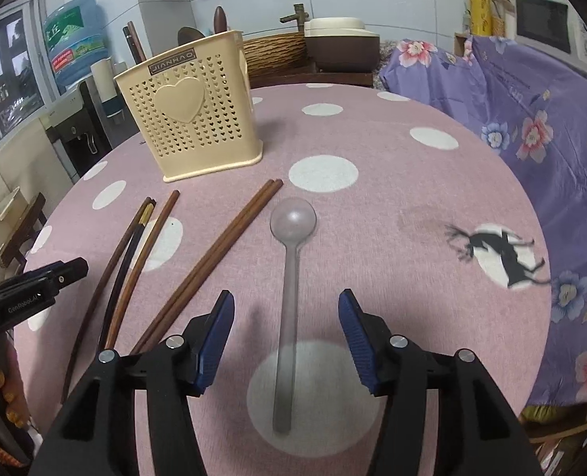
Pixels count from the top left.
The range from the camera to the pink dotted table located at (385, 199) is 206 millimeters.
The distance from the utensil basket located at (199, 124) to the pink dotted table located at (385, 199) is 205 millimeters.
From the camera's viewpoint, the farther of pixel (85, 189) and the utensil basket located at (199, 124) is pixel (85, 189).
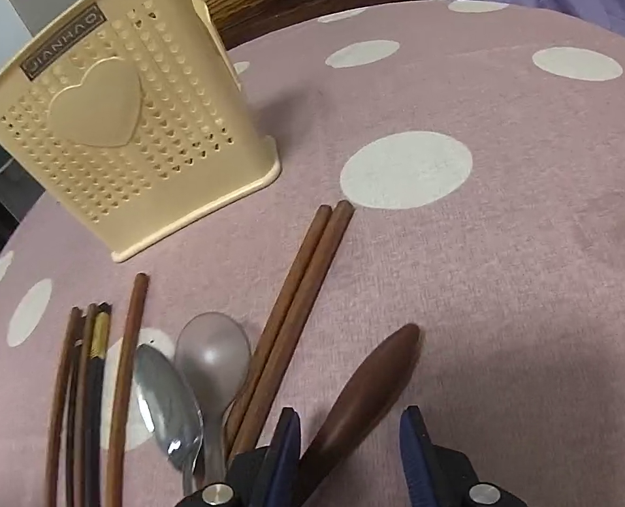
The range from the camera to the brown wooden spoon located at (362, 391) is 124 millimeters.
The distance from the cream perforated utensil holder located at (134, 117) to the brown wooden spoon located at (362, 391) is 181 millimeters.
From the camera's viewpoint, the farther of the cream perforated utensil holder located at (134, 117) and pixel (474, 409) is the cream perforated utensil holder located at (134, 117).
